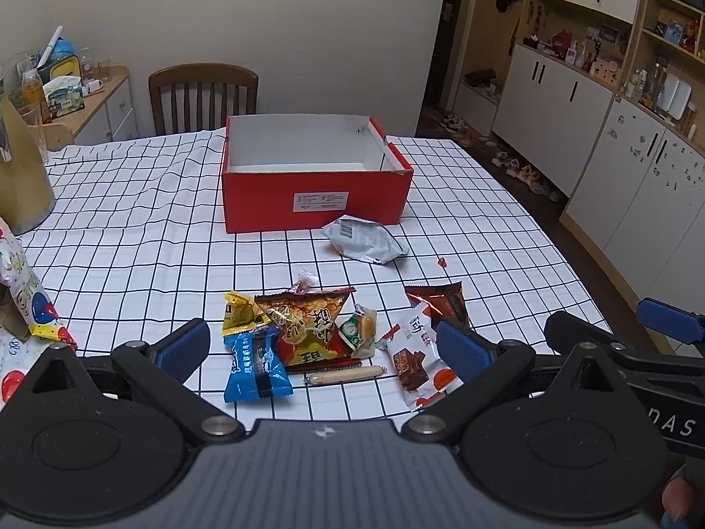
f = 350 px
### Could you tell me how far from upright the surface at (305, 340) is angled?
28°

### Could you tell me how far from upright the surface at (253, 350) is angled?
88°

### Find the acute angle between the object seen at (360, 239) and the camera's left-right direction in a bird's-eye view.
9°

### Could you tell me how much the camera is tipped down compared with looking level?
45°

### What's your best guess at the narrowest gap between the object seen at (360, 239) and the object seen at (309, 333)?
13.0cm

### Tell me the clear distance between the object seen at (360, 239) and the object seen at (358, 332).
10.5cm

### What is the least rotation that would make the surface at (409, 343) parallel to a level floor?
48°

